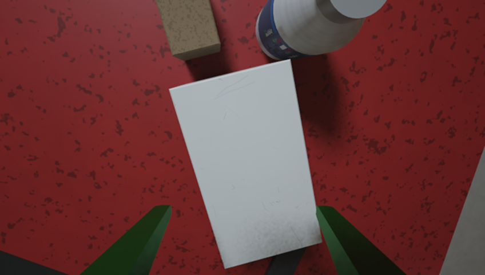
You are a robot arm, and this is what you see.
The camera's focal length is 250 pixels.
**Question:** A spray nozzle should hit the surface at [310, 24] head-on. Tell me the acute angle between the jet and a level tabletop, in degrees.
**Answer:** about 29°

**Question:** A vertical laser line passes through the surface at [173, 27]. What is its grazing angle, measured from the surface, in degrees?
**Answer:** about 90°

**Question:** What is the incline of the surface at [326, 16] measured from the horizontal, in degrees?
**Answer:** about 86°

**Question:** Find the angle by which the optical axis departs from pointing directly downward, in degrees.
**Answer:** about 15°

